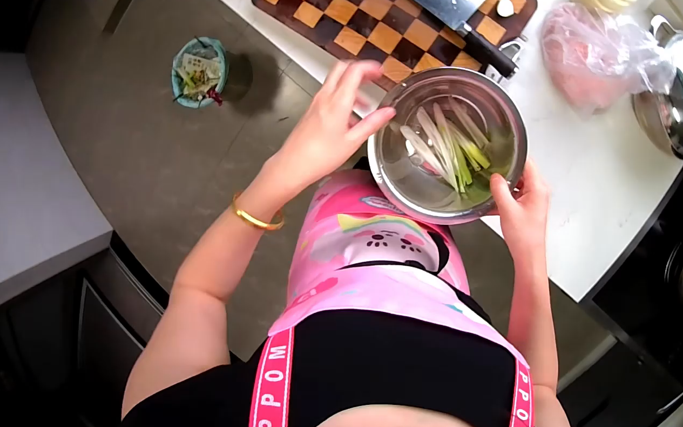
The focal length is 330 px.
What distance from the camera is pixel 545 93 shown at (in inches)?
18.07

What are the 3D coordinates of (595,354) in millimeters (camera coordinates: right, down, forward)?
(1175, 765, 1171)

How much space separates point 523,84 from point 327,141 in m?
0.383

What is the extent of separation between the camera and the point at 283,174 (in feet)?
1.030

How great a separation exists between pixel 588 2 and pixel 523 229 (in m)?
0.407

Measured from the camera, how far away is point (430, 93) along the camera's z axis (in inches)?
15.63

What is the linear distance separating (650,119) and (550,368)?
458 millimetres

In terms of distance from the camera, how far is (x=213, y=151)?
130.5 centimetres

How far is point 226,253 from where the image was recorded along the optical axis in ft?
1.099

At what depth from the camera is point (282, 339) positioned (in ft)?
0.776

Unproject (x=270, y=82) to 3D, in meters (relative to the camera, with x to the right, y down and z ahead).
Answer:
(-0.300, -0.510, 1.238)

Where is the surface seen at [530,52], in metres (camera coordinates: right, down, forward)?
(0.313, -0.265, 0.442)

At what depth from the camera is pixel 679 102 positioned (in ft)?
0.936

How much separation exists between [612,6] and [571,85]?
165 mm

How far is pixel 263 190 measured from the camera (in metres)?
0.322

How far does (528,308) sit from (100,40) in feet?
6.136

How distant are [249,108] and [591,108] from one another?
3.851 ft

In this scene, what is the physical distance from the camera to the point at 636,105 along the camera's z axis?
0.397 m
